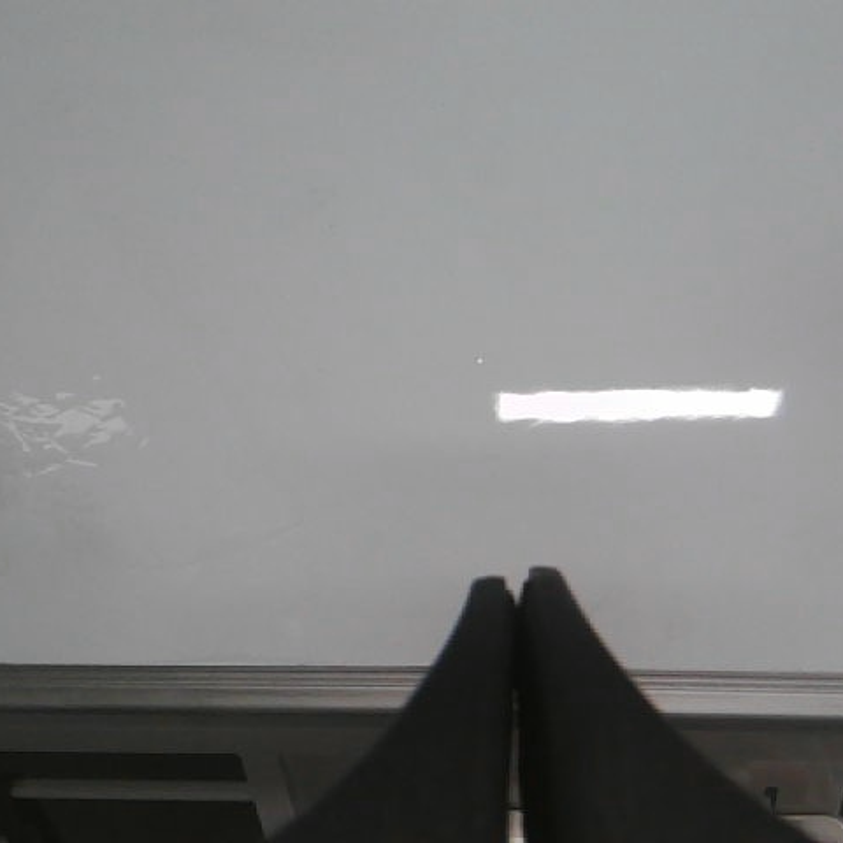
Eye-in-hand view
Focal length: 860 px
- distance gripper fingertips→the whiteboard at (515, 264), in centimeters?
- ~26.4 centimeters
